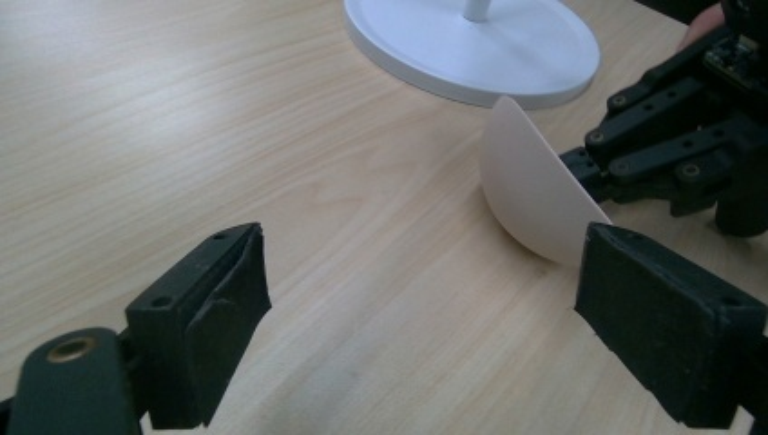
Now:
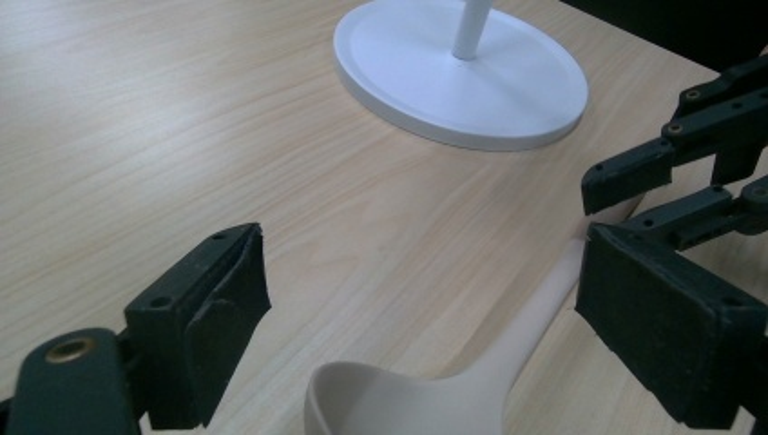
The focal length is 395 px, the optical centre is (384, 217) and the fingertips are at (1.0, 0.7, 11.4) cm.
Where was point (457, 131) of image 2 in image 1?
[466, 87]
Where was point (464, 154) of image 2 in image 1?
[471, 110]
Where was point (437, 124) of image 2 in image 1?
[445, 79]
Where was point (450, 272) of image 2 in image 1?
[453, 217]
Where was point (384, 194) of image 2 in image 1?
[391, 143]
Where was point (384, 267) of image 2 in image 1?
[389, 209]
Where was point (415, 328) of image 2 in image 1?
[417, 266]
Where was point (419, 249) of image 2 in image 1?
[423, 194]
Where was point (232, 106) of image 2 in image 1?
[241, 55]
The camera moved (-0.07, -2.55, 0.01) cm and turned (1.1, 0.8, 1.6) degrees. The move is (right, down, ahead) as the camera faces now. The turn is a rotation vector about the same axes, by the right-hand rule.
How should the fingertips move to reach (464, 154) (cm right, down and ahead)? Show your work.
Same point in image 1: (471, 110)
Lens distortion: small
With the camera's turn undone = (471, 110) rotated by (-1.1, -0.8, -1.6) degrees = (462, 116)
Shift in y = 116 - 154 = -38 px
Pixels from centre = 116 - 217 = -101 px
Depth = (focal length * move down - pixels from centre * move ahead) / shift = (395 * (-2.55) - (-101) * 0.01) / (-38) = (-1007.25 - (-1.01)) / (-38) = -1006.24 / (-38) = 26.5 cm
Right of the camera = (x - centre x) * depth / focal length = (464 - 384) * 26.5 / 395 = 5.4 cm
Down from the camera = (y - centre y) * depth / focal length = (154 - 217) * 26.5 / 395 = -4.2 cm
Offset = (right, down, depth) - fingertips = (5.4, -4.2, 26.5) - (1.0, 0.7, 11.4) = (4.4, -4.9, 15.1) cm
Between the fingers? no
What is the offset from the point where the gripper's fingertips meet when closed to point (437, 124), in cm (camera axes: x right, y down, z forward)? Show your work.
Same point in image 1: (445, 79)
Lens distortion: small
With the camera's turn undone = (445, 79) rotated by (-1.1, -0.8, -1.6) degrees = (435, 86)
Shift in y = 86 - 124 = -38 px
Pixels from centre = 86 - 217 = -131 px
Depth = (focal length * move down - pixels from centre * move ahead) / shift = (395 * (-2.55) - (-131) * 0.01) / (-38) = (-1007.25 - (-1.31)) / (-38) = -1005.94 / (-38) = 26.5 cm
Right of the camera = (x - centre x) * depth / focal length = (437 - 384) * 26.5 / 395 = 3.6 cm
Down from the camera = (y - centre y) * depth / focal length = (124 - 217) * 26.5 / 395 = -6.2 cm
Offset = (right, down, depth) - fingertips = (3.6, -6.2, 26.5) - (1.0, 0.7, 11.4) = (2.6, -6.9, 15.1) cm
Between the fingers? no
